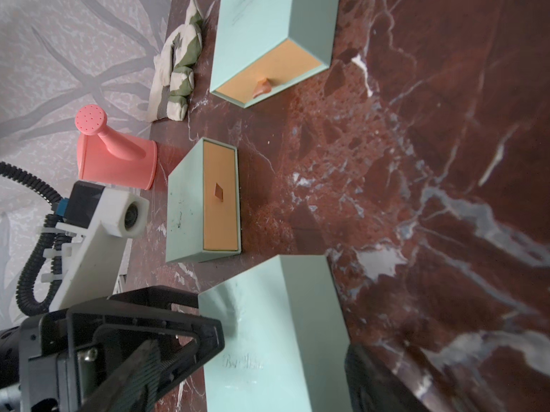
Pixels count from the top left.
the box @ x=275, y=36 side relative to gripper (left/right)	Right
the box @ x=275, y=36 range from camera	0.133 m
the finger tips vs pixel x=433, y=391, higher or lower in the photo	Higher
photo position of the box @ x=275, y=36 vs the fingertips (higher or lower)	Higher
